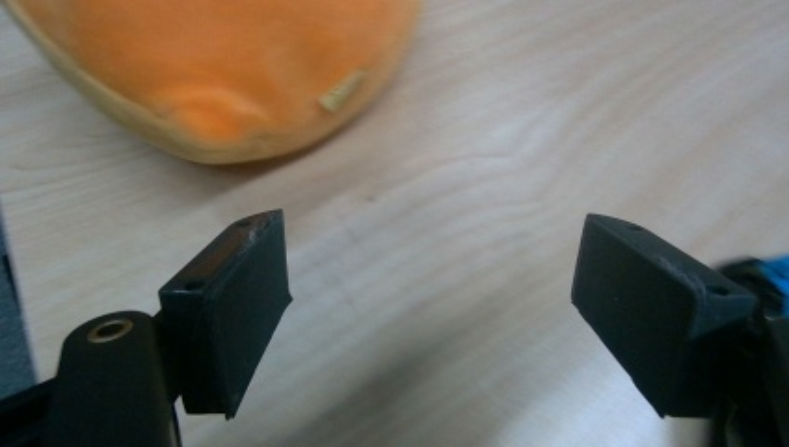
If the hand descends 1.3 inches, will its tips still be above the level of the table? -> yes
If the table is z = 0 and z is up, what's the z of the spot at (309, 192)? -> 0.0 inches
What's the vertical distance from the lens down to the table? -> 5.9 inches
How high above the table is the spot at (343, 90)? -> 1.0 inches
